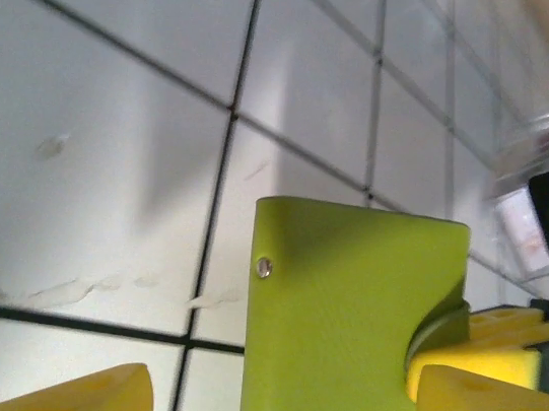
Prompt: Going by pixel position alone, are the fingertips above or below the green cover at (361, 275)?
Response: Below

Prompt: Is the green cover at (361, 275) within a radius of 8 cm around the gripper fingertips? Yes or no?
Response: Yes

